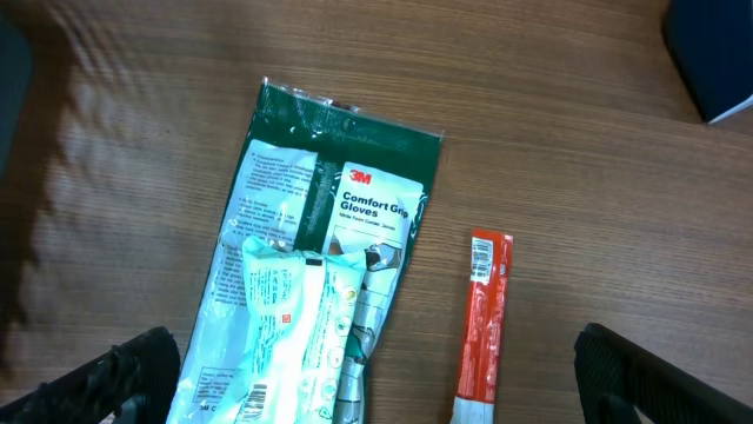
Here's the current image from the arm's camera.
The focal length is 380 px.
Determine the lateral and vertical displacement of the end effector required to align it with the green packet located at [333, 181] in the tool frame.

Left 3.1 centimetres, down 2.7 centimetres.

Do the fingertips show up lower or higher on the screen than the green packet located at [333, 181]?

Lower.

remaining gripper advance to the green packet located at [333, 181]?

18.2 centimetres.

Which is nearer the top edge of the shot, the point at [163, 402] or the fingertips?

The fingertips.

